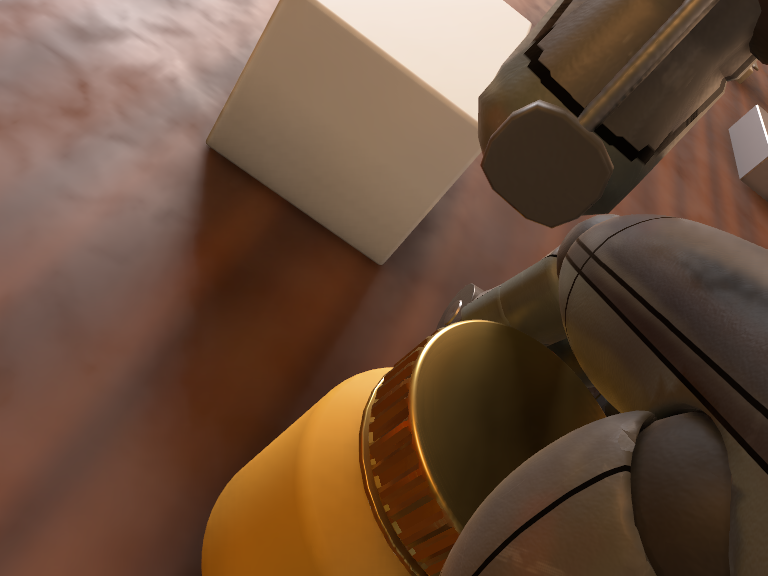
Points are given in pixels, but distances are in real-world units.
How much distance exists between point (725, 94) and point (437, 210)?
2.027 feet

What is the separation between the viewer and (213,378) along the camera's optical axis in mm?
237

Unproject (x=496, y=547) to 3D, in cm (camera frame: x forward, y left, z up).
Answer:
(9.2, -1.4, -3.2)

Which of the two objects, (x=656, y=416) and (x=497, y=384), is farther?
(x=497, y=384)

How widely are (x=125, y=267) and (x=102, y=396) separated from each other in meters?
0.050

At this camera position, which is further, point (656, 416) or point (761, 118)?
point (761, 118)

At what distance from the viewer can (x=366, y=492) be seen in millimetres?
139

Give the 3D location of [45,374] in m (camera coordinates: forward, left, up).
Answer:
(0.208, 0.096, -0.024)

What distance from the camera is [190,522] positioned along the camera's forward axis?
20.5cm

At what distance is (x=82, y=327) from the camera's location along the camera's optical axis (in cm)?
22.3

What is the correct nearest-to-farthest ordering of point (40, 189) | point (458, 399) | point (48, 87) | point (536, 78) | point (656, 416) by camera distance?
point (536, 78) < point (656, 416) < point (458, 399) < point (40, 189) < point (48, 87)

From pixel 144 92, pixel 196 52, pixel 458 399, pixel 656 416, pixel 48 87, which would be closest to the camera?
pixel 656 416

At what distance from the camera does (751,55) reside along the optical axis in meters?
0.071

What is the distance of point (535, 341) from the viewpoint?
0.540 feet

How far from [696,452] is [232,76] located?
0.303m

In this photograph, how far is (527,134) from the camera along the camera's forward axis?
6.8cm

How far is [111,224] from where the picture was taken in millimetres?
252

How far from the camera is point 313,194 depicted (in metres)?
0.302

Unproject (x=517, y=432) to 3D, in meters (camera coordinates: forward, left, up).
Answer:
(0.145, -0.026, -0.028)

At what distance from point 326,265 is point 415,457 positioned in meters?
0.176

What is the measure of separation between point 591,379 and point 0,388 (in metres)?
0.158

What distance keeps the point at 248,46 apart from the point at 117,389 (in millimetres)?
210

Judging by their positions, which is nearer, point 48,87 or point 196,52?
point 48,87
